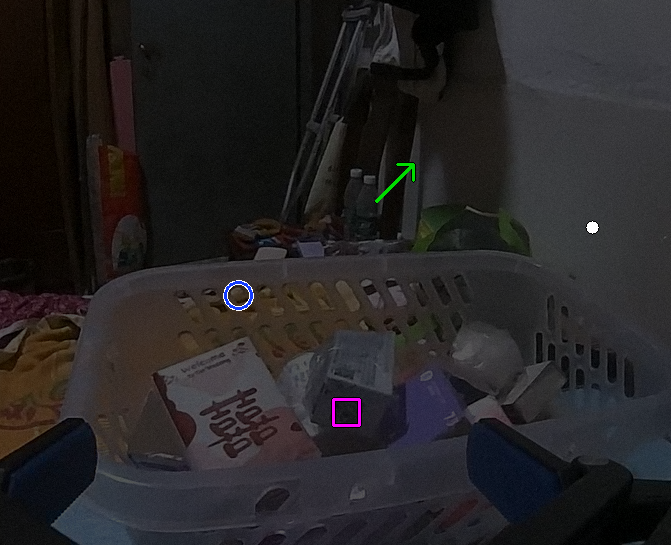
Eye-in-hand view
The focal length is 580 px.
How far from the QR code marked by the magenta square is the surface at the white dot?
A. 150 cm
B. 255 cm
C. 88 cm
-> C.
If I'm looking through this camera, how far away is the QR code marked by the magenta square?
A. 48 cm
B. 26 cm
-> B.
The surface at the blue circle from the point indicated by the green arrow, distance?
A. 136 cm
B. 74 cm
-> A.
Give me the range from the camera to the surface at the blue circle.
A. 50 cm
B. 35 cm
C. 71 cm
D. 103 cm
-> B.
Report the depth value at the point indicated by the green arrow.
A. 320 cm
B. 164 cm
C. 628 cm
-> B.
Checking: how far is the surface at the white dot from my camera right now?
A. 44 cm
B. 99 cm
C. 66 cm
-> B.
